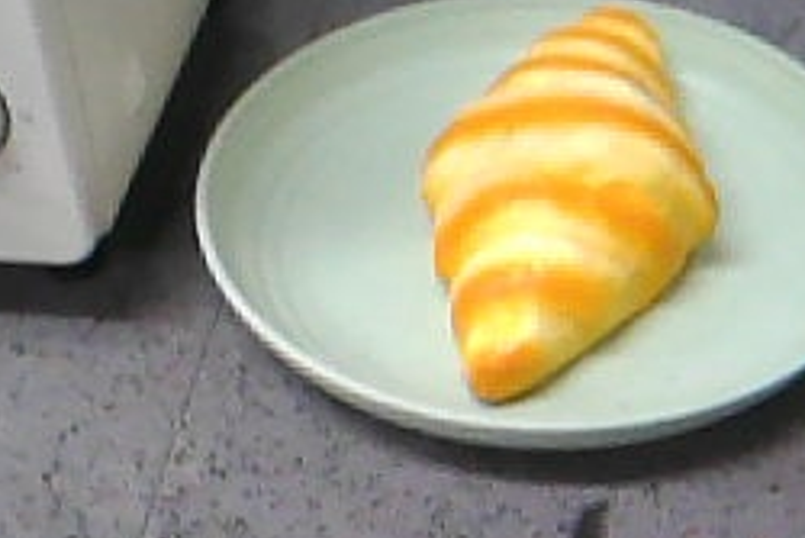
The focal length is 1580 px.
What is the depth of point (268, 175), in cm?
46.9
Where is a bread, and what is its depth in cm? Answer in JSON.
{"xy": [571, 198], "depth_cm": 41.8}
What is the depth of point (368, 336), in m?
0.431
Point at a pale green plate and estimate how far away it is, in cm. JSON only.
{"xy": [313, 220], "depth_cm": 46.6}
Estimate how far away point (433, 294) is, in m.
0.446
